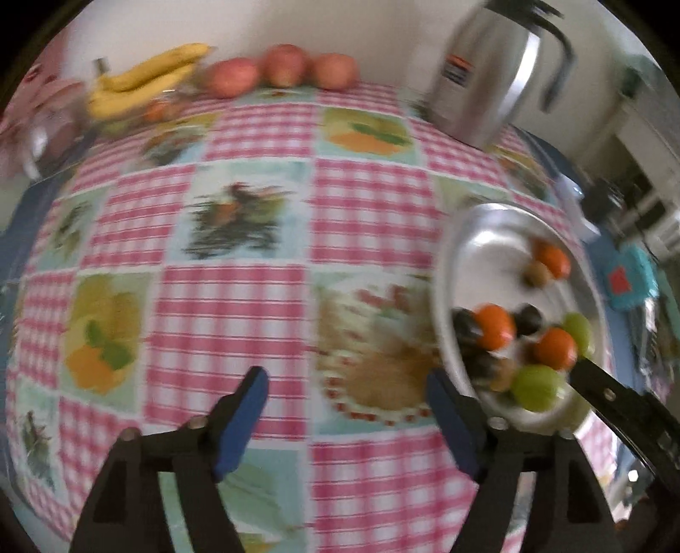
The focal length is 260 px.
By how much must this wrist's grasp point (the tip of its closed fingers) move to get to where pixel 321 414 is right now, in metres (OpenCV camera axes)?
(-0.015, 0.040, 0.026)

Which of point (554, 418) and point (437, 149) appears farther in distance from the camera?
point (437, 149)

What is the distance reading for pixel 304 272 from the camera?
0.191 metres

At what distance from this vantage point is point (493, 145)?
0.991ft

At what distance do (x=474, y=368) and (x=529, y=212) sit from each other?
181 mm

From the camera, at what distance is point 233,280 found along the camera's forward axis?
0.596ft

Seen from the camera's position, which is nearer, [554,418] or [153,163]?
[554,418]

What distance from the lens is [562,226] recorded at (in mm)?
270

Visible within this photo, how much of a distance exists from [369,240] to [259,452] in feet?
0.585

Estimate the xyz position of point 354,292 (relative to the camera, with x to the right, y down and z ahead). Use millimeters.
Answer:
(7, -5, 191)

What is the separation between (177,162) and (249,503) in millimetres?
325

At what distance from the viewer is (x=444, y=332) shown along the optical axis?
153 millimetres

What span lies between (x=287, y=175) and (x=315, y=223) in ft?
0.213

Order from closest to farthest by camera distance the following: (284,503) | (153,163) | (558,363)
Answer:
1. (284,503)
2. (558,363)
3. (153,163)

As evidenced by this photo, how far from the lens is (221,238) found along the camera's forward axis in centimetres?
19.3

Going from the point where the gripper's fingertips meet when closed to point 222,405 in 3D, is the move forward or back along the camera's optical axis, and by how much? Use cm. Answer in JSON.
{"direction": "back", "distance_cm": 5.4}

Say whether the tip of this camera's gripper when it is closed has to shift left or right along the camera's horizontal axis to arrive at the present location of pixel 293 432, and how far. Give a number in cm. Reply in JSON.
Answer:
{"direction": "left", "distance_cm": 3.3}

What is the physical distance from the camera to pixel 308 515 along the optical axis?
0.417 feet

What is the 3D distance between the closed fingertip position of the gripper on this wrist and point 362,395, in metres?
0.047

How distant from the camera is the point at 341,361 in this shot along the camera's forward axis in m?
0.172

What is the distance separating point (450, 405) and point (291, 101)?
0.380m

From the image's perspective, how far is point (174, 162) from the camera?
217 millimetres

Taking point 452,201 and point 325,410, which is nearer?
point 325,410

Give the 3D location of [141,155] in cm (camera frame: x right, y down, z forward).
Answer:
(-25.7, -18.1, 21.6)

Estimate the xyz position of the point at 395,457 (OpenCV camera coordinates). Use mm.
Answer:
(34, 107, 151)

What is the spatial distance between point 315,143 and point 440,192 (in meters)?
0.142

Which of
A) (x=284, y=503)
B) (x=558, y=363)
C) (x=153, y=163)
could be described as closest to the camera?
(x=284, y=503)
